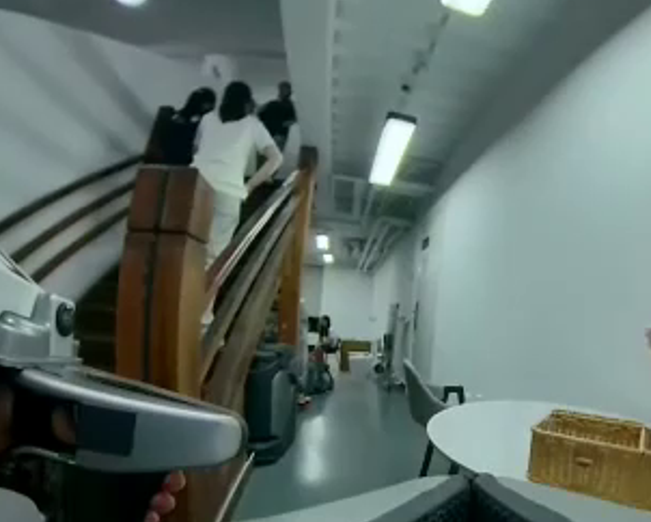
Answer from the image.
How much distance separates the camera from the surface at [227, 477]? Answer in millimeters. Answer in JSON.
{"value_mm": 1525}
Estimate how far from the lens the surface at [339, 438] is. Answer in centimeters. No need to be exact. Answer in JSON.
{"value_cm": 251}
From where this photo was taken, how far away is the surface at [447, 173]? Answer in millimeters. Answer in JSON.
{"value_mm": 3090}
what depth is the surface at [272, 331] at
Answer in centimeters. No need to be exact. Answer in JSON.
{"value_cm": 295}
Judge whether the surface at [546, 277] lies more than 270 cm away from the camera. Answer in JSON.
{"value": false}
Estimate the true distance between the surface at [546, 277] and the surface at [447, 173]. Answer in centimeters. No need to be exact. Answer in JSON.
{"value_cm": 214}
